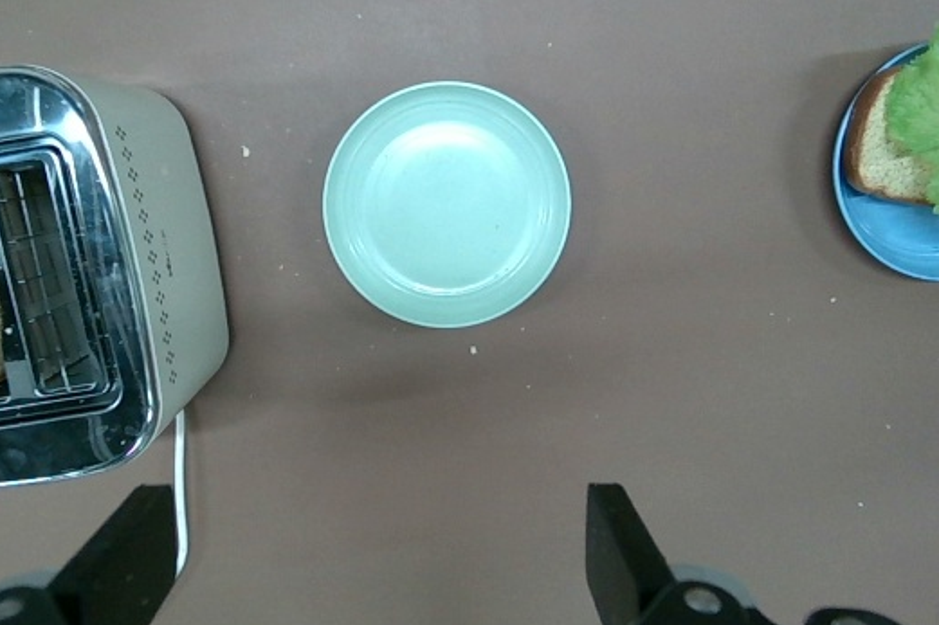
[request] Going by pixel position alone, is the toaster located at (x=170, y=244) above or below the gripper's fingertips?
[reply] above
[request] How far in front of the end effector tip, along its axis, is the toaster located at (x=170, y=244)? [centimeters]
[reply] 31.4cm
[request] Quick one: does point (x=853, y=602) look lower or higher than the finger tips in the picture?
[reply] lower
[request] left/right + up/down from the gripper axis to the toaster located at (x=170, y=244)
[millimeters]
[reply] 165mm to the left and 28mm up
